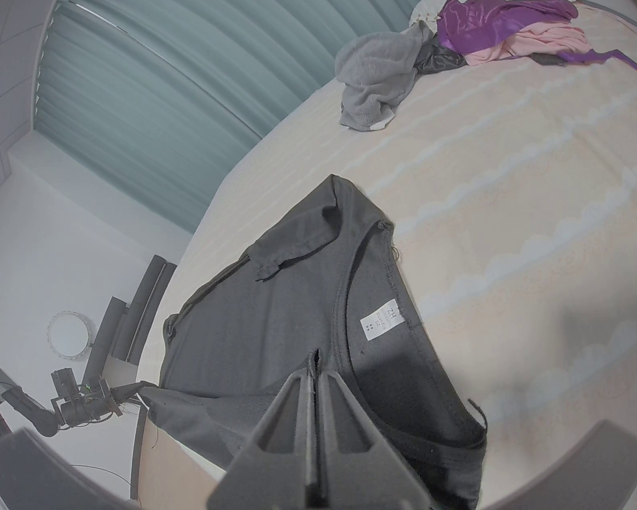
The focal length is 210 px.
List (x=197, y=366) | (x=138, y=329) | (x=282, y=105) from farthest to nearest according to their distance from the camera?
(x=138, y=329), (x=282, y=105), (x=197, y=366)

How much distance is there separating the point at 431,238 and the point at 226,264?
0.401 metres

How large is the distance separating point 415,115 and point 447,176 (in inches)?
5.99

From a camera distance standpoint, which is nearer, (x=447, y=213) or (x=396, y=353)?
(x=396, y=353)

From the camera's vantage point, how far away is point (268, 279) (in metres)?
0.279

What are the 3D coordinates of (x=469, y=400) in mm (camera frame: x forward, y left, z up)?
(88, -87, -81)

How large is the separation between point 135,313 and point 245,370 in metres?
2.264

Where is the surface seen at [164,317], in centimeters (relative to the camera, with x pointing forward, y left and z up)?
(65.7, 58.7, -23.6)

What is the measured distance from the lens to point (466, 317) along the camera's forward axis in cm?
11.5

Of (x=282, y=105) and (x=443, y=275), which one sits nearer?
(x=443, y=275)

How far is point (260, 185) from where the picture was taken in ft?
1.896

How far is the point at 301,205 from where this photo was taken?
0.292 m

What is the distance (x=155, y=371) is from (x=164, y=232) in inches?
88.00

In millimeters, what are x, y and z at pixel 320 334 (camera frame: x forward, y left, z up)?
(179, -3, -70)

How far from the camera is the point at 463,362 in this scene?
0.103 meters

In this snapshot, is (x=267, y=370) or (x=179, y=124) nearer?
(x=267, y=370)

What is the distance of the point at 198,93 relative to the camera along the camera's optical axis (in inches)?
46.21

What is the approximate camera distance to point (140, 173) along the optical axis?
1.665 meters

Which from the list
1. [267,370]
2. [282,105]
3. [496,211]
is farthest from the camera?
[282,105]

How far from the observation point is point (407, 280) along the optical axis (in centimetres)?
15.7

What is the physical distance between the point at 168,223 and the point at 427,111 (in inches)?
110.15

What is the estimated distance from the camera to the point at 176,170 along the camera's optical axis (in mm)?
1706

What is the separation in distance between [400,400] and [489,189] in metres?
0.172
